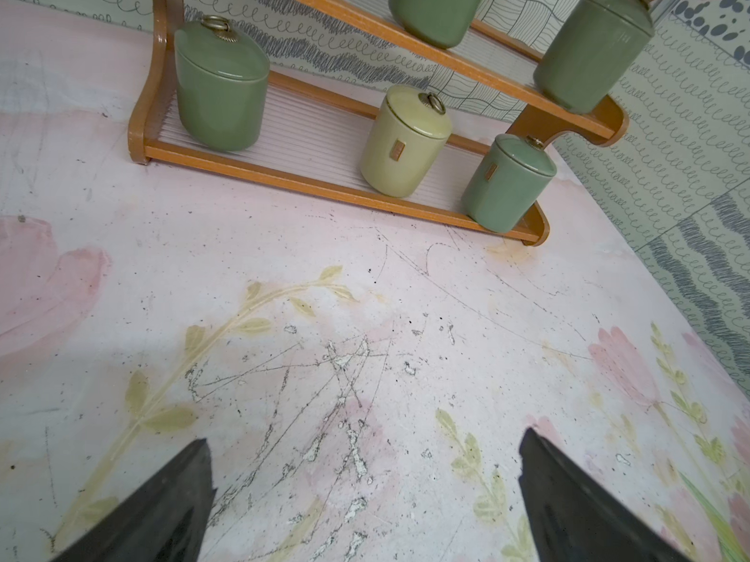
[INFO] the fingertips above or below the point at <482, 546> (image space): Above
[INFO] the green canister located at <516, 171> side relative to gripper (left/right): Right
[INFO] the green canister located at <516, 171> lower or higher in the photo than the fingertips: Higher
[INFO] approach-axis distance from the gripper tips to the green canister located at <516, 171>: 12.0 in
